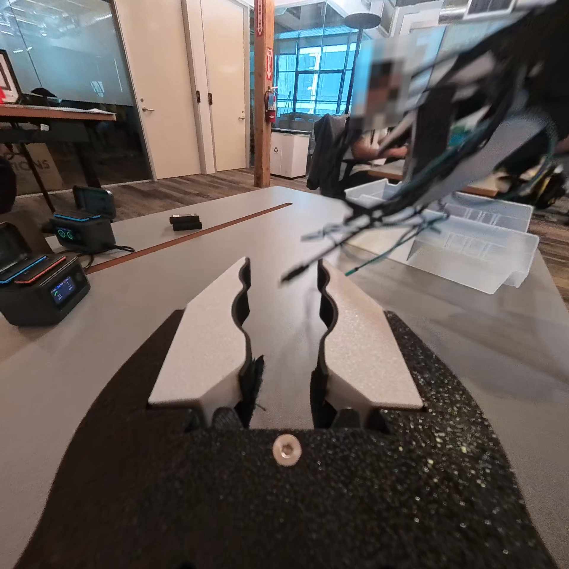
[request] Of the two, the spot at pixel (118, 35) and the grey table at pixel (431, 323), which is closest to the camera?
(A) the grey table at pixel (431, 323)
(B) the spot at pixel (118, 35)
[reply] (A) the grey table at pixel (431, 323)
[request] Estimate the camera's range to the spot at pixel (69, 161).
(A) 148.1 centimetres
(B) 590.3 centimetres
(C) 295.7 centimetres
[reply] (C) 295.7 centimetres
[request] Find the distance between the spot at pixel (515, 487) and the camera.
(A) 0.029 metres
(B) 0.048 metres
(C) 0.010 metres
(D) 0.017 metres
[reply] (B) 0.048 metres
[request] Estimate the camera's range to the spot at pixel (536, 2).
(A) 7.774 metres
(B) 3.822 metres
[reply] (B) 3.822 metres
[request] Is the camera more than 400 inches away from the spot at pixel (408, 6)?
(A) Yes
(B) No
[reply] (B) No
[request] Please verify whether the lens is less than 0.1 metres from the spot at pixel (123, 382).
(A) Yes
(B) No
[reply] (A) Yes
